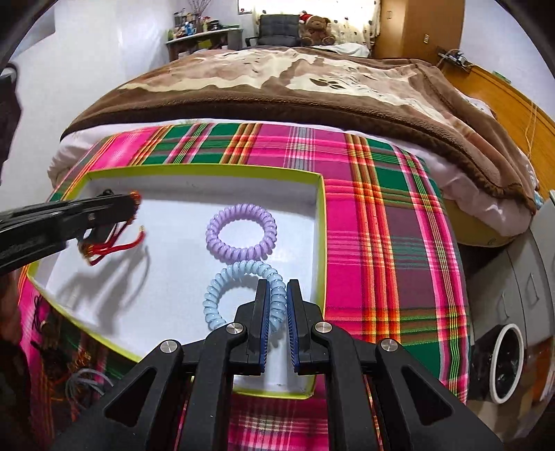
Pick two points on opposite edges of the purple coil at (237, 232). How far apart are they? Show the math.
True size ≈ 5.4 cm
Opposite edges: (206, 235), (276, 229)
Size in pixels = √((276 - 206)² + (235 - 229)²) = 70 px
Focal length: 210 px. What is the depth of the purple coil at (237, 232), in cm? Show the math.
Distance = focal length × true size / size in pixels = 210 × 5.4 / 70 = 16.2 cm
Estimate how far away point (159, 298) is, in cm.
13.3
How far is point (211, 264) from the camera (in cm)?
15.0
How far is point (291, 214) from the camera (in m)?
0.177
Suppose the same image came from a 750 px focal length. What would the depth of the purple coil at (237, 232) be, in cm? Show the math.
Distance = focal length × true size / size in pixels = 750 × 5.4 / 70 = 57.9 cm
